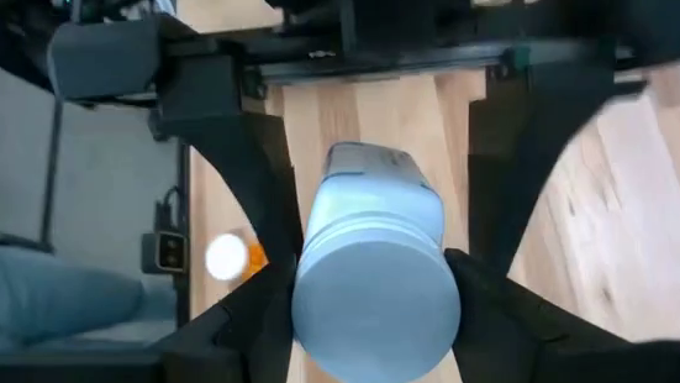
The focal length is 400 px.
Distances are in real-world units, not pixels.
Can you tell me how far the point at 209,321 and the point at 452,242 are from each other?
34.3 cm

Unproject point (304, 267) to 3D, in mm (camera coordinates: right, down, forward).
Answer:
(-8, 17, 90)

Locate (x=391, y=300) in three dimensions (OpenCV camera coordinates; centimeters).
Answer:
(1.1, 2.4, 8.8)

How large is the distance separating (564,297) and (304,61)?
12.78 inches

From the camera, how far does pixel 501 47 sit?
11.9 centimetres

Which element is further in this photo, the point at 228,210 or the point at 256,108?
the point at 228,210

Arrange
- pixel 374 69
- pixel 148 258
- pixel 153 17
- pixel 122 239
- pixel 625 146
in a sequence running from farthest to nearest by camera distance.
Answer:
1. pixel 122 239
2. pixel 148 258
3. pixel 625 146
4. pixel 374 69
5. pixel 153 17

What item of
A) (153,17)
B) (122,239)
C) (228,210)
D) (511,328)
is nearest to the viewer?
(511,328)

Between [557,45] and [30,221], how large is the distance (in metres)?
2.310

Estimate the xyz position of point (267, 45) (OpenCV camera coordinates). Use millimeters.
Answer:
(-22, -43, 117)

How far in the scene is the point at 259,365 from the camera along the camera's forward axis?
0.075 metres

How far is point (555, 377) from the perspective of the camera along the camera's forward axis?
0.057 meters

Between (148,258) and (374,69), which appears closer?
(374,69)

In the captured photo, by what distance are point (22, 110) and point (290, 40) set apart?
2628 millimetres

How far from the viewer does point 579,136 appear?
37.1 centimetres

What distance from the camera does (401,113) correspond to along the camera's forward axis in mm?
434

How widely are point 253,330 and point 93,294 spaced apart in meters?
0.788

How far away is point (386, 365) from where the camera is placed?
3.58 inches

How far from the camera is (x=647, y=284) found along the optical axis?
0.324 m

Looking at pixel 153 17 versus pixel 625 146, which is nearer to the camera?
pixel 153 17

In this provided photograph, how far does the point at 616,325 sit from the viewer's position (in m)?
0.324

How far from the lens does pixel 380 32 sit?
0.103 m

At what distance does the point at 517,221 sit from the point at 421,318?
5.6cm
